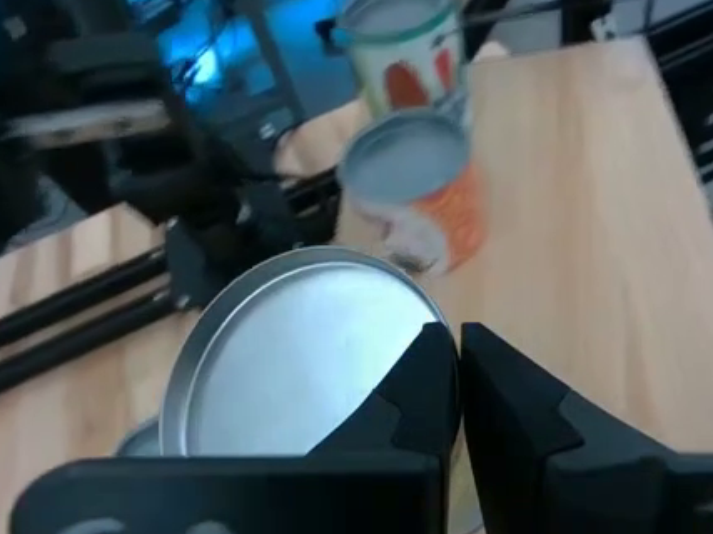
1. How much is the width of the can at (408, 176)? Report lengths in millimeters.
51mm
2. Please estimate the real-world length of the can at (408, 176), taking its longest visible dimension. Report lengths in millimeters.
81mm
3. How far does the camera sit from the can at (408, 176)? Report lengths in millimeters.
244mm
